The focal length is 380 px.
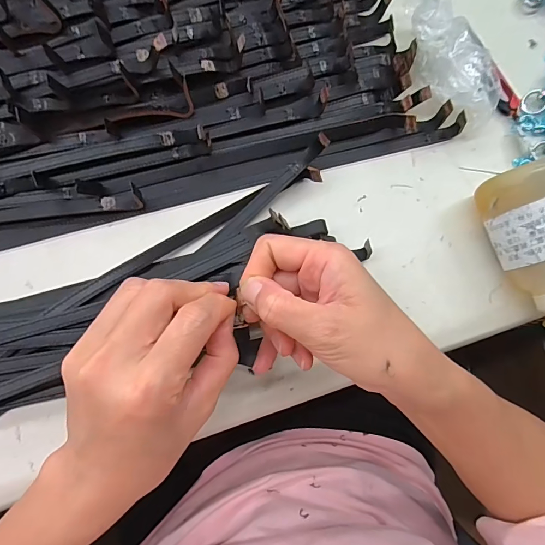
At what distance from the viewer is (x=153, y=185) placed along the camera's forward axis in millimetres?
338

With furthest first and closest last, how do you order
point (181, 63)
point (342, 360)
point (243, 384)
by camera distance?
point (181, 63), point (243, 384), point (342, 360)

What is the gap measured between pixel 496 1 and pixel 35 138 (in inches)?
18.36

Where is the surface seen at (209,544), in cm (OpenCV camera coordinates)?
(-5.7, 24.6, 32.7)

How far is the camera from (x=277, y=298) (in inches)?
7.74

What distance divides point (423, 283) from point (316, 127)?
0.171 m

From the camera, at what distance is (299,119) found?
1.177 ft

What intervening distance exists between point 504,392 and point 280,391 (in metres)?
0.851

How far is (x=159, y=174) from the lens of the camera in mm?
338

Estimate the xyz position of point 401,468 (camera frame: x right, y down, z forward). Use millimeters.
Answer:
(147, 224, 416)

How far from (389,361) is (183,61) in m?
0.312

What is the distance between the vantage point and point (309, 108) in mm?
358

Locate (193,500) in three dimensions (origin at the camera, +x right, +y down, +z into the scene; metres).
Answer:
(-0.082, 0.239, 0.381)

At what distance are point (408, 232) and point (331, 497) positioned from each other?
25.1 centimetres

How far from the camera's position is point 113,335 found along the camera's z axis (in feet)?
0.589

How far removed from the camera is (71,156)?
32.6 centimetres

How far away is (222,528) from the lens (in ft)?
1.095

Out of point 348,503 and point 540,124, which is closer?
point 348,503

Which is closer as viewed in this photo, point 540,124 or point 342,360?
point 342,360

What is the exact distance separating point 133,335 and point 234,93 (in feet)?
0.855

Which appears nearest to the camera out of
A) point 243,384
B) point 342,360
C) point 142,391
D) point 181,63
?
point 142,391

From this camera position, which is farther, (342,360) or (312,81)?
(312,81)

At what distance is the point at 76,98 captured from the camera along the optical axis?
33.3cm
